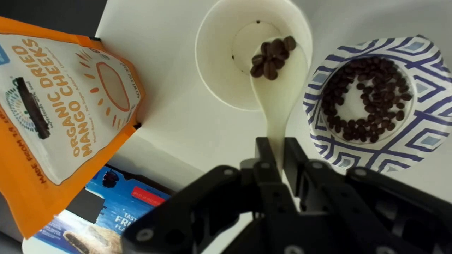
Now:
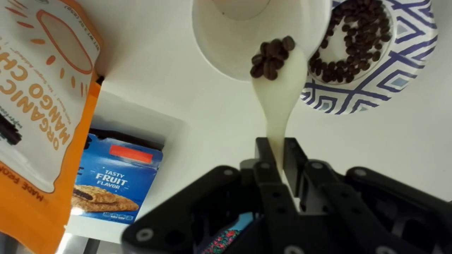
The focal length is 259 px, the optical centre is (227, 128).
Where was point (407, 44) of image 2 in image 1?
[431, 102]
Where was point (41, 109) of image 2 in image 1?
[73, 119]
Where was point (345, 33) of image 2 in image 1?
[361, 91]
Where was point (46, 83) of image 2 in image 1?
[84, 103]
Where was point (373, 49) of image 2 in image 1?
[395, 108]
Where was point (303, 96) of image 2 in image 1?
[320, 149]
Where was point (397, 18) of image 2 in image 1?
[413, 77]
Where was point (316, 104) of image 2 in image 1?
[335, 160]
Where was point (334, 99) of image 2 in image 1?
[357, 157]
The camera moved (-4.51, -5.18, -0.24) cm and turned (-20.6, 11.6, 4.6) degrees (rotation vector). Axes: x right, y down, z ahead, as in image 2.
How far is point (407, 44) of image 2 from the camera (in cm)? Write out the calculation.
Match in image 1: (431, 102)
Lens distortion: small
With the camera's turn undone = (431, 102) rotated by (20.6, -11.6, -4.6) degrees = (367, -5)
Disparity in y = -5 - 44 = -49 px
Pixels from centre = -5 - 128 = -133 px
Depth = (focal length × move down - pixels from centre × move ahead) / disparity = (259 × (-5.18) - (-133) × (-0.24)) / (-49) = (-1341.62 - 31.92) / (-49) = -1373.54 / (-49) = 28.0 cm
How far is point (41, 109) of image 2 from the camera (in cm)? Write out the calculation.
Match in image 1: (73, 119)
Lens distortion: small
With the camera's turn undone = (73, 119) rotated by (20.6, -11.6, -4.6) degrees = (-31, 28)
Disparity in y = 28 - 109 = -81 px
Pixels from centre = 28 - 128 = -100 px
Depth = (focal length × move down - pixels from centre × move ahead) / disparity = (259 × (-5.18) - (-100) × (-0.24)) / (-81) = (-1341.62 - 24) / (-81) = -1365.62 / (-81) = 16.9 cm
